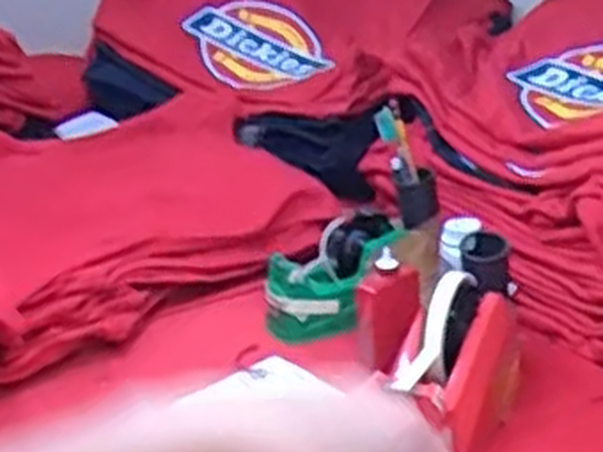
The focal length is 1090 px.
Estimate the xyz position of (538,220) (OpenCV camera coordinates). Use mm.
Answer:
(217, -5, 997)

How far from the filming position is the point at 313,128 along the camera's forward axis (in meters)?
1.345

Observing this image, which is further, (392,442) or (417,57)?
(417,57)

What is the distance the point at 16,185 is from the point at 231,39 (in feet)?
1.440

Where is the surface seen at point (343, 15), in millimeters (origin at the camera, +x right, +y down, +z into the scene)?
(59, -294, 1539)

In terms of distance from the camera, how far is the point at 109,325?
1009mm

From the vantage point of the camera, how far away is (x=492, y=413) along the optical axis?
843 millimetres

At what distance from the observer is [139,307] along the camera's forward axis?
1.030m

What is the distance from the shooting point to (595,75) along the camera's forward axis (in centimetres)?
111.3

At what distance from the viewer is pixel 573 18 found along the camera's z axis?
1.194 m

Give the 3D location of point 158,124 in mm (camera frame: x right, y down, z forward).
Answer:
(-175, -123, 1353)

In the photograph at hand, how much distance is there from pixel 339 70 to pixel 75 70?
0.470 meters

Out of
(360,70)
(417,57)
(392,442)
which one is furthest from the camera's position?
(360,70)

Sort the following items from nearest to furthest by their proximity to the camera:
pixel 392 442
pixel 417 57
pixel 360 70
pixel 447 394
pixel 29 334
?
1. pixel 392 442
2. pixel 447 394
3. pixel 29 334
4. pixel 417 57
5. pixel 360 70

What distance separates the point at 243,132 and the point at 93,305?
1.151 ft

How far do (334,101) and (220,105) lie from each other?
142mm

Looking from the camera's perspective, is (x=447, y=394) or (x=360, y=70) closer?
(x=447, y=394)

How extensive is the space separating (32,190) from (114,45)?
0.454 meters

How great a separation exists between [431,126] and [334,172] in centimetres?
22.0

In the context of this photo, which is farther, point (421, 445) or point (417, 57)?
point (417, 57)

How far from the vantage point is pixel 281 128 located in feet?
4.330

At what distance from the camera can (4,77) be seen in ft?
5.059

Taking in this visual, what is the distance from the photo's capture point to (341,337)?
3.180ft
